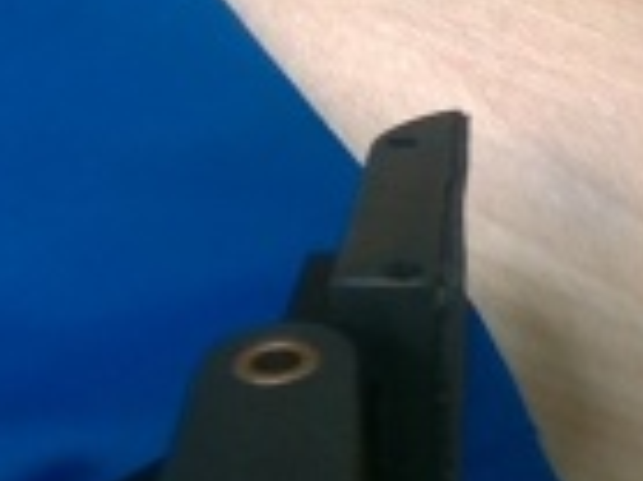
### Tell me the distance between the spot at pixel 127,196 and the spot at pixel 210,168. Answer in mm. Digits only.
10

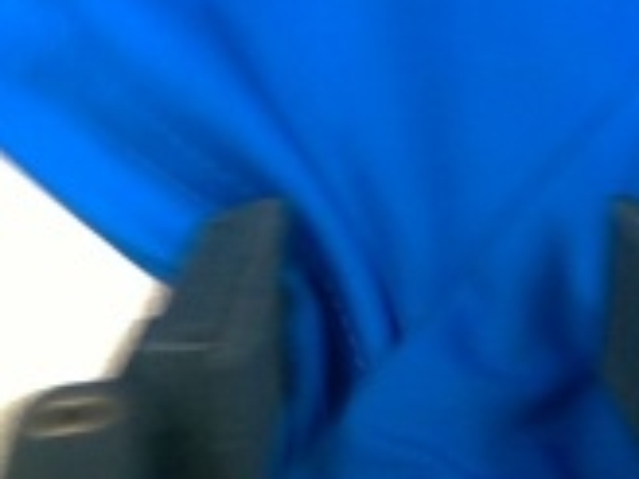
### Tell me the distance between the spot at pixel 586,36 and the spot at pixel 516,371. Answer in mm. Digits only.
44

